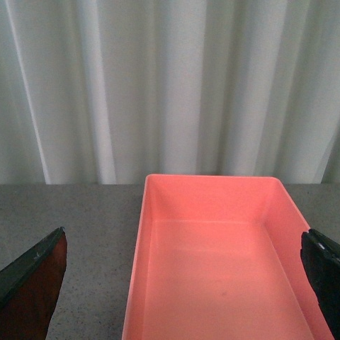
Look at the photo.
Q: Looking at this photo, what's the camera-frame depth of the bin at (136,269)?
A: 0.331 metres
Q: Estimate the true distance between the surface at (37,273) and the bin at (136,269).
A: 0.270 metres
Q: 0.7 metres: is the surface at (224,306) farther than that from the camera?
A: no
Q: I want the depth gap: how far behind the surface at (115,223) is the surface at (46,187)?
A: 0.109 metres
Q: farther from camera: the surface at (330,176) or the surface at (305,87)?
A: the surface at (330,176)
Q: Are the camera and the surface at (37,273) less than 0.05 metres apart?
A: no
